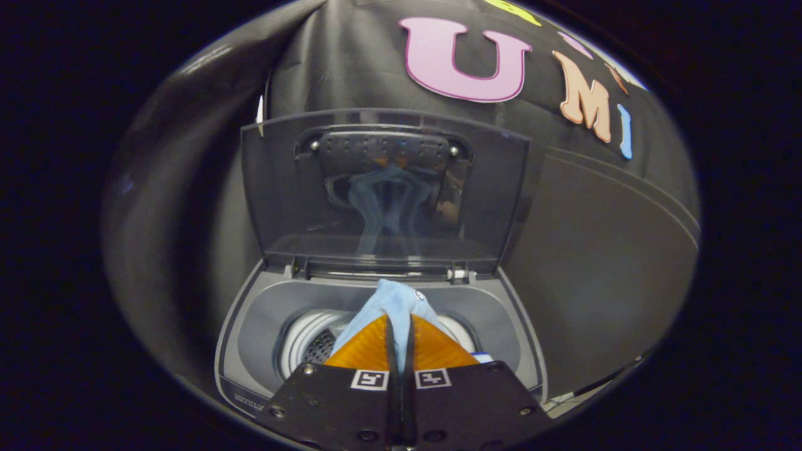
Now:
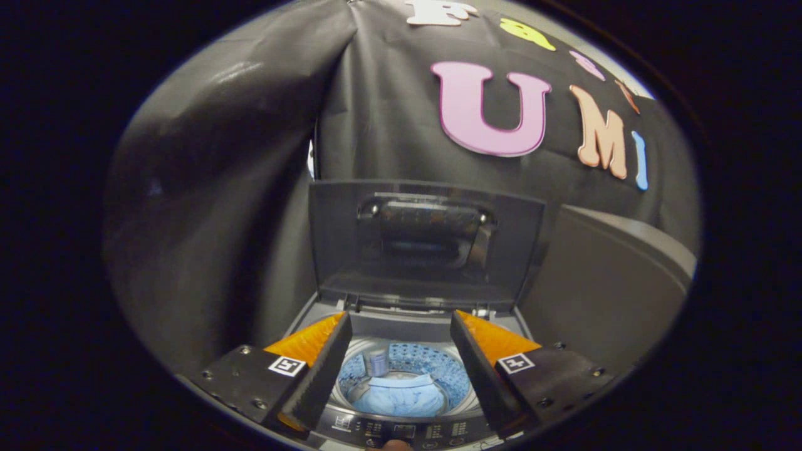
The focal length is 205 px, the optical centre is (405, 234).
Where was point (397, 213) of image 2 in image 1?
[340, 144]
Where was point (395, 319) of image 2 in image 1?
[354, 286]
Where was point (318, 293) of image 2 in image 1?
[264, 260]
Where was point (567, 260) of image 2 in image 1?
[560, 211]
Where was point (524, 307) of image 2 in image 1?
[509, 268]
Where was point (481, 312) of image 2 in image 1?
[458, 273]
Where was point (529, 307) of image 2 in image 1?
[514, 268]
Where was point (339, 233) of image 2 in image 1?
[277, 183]
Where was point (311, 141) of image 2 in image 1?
[261, 98]
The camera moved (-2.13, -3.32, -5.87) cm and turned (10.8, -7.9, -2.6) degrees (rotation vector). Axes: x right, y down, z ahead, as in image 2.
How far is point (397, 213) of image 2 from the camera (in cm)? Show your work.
Same point in image 1: (340, 144)
Lens distortion: too large to triangulate
Estimated depth ~ 26.2 cm
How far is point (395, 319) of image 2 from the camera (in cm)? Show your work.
Same point in image 1: (354, 286)
Lens distortion: too large to triangulate
Estimated depth ~ 29.1 cm
